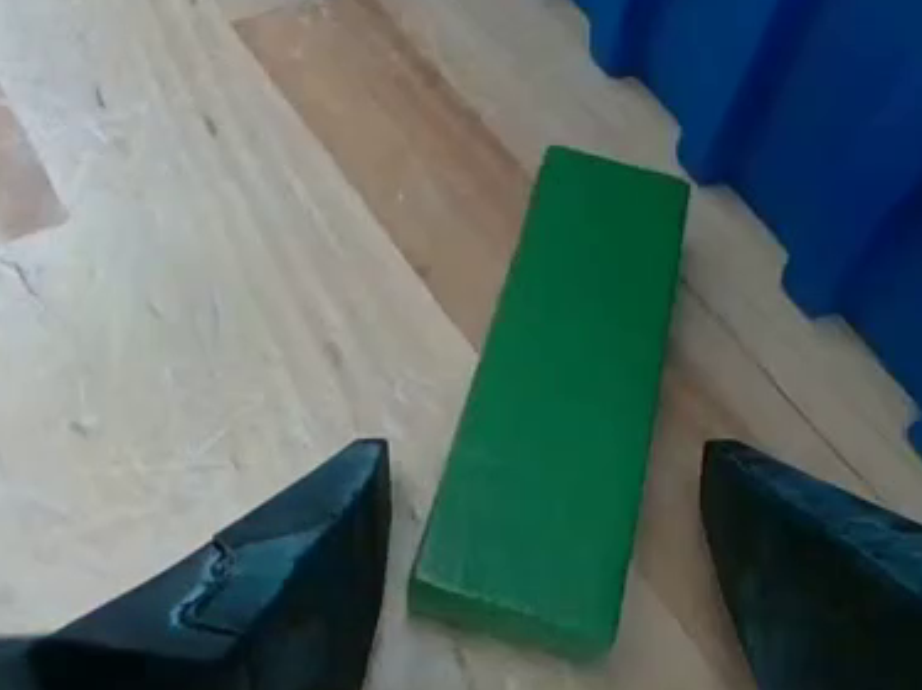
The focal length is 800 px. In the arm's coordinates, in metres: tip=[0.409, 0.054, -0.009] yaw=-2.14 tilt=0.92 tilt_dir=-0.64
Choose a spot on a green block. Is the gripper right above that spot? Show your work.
Green block: at (553, 393)
Where the gripper would land: (552, 470)
Error right in the picture ~ 0.000 m
Error up in the picture ~ 0.008 m
Picture right, in the arm's axes = (cos(yaw), sin(yaw)) = (cos(-2.14), sin(-2.14)) = (-0.539, -0.842)
Picture up, in the arm's axes = (-sin(yaw), cos(yaw)) = (0.842, -0.539)
Move = error right * picture right + error up * picture up = 0.000 * (-0.539, -0.842) + 0.008 * (0.842, -0.539) = (0.007, -0.004) m
Goal = tip + move = (0.409, 0.054) + (0.007, -0.004) = (0.416, 0.050) m
Distance to move = sqrt(0.007**2 + (-0.004)**2) = 0.008 m
Lined up (within 0.02 m)? 0.008 < 0.02, so yes
